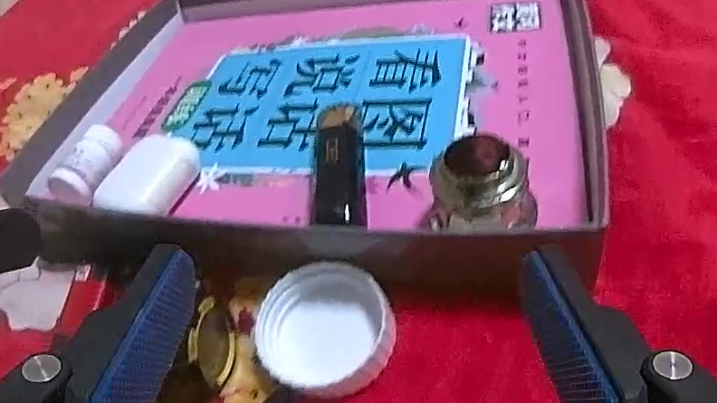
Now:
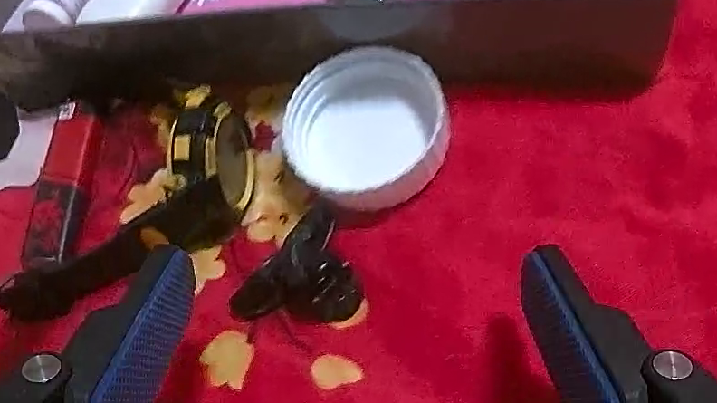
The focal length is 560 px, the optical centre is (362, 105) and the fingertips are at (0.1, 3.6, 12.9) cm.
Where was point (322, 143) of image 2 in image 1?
[290, 339]
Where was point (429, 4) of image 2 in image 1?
[384, 234]
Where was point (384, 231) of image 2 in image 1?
out of view
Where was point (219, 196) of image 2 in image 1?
[198, 375]
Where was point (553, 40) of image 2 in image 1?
[492, 265]
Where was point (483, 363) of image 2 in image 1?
out of view
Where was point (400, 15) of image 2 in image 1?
[360, 239]
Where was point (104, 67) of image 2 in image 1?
[116, 238]
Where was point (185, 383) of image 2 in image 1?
out of view
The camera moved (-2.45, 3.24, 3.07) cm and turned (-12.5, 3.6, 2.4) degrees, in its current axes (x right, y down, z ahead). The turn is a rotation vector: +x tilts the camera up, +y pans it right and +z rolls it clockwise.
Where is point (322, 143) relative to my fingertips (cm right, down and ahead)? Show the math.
Match in image 1: (290, 339)
Lens distortion: too large to triangulate
Estimated depth ≈ 17.7 cm
Right of the camera = (x − centre x) × depth / focal length = (322 − 362) × 17.7 / 560 = -1.3 cm
Down from the camera = (y − centre y) × depth / focal length = (143 − 105) × 17.7 / 560 = 1.2 cm
From the fingertips = (right, down, depth) − fingertips = (-1.3, 1.2, 17.7) − (0.1, 3.6, 12.9) = (-1.4, -2.4, 4.8) cm
Would the fingertips close on that exact spot? no
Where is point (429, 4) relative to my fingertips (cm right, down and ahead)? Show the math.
Match in image 1: (384, 234)
Lens distortion: small
Corrected for the turn = (384, 234) rotated by (12.5, -3.6, -2.4) degrees = (351, 109)
Parallax in y = 109 − 4 = 105 px
Pixels from centre = 109 − 105 = 4 px
Depth = (focal length × move down − pixels from centre × move ahead) / parallax = (560 × 3.24 − 4 × 3.07) / 105 = (1814.4 − 12.28) / 105 = 1802.12 / 105 = 17.2 cm
Right of the camera = (x − centre x) × depth / focal length = (429 − 362) × 17.2 / 560 = 2.1 cm
Down from the camera = (y − centre y) × depth / focal length = (4 − 105) × 17.2 / 560 = -3.1 cm
From the fingertips = (right, down, depth) − fingertips = (2.1, -3.1, 17.2) − (0.1, 3.6, 12.9) = (2.0, -6.7, 4.3) cm
Would the fingertips close on that exact spot? no
